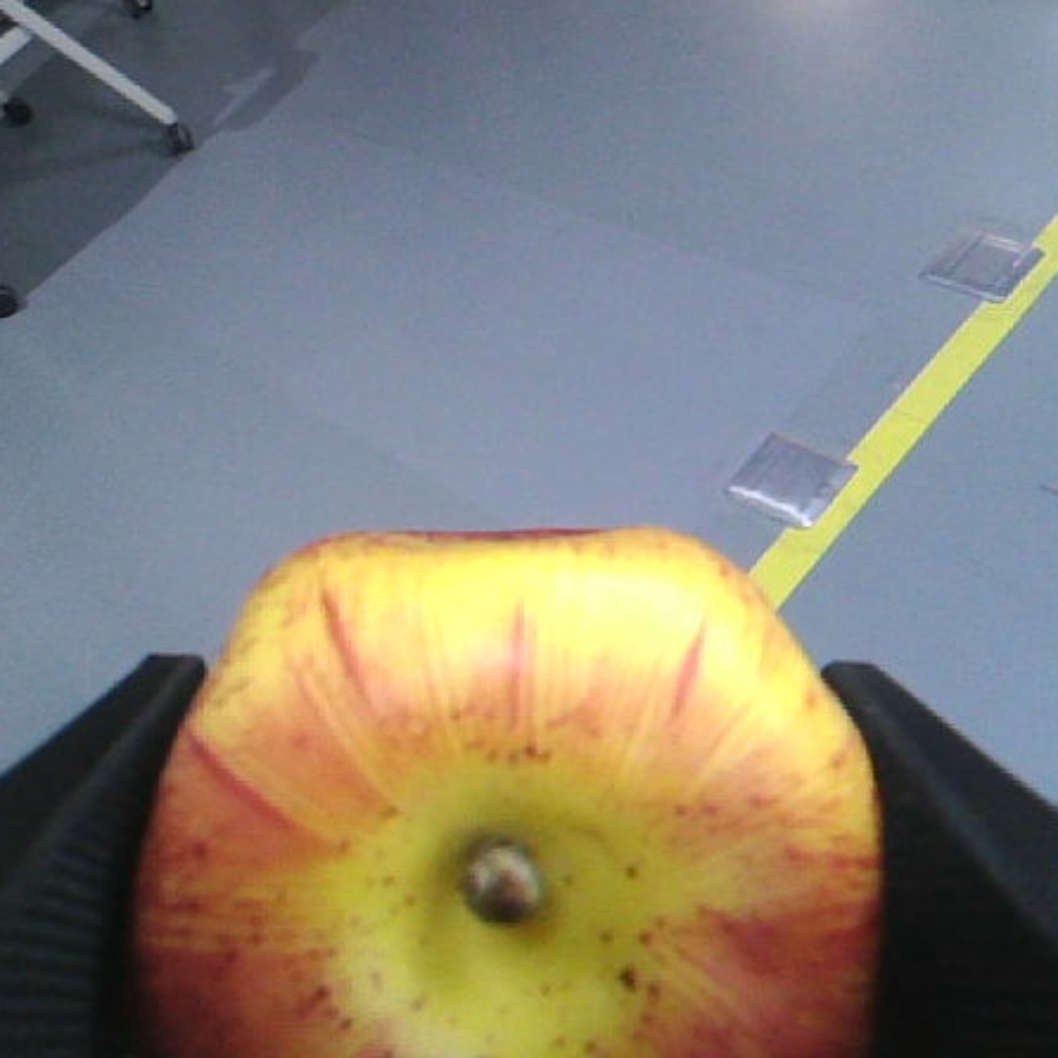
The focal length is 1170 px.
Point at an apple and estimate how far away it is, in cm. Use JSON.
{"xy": [511, 795], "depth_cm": 9.9}
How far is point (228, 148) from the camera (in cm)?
236.5
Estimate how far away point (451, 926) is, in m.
0.098
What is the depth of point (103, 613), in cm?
159.6
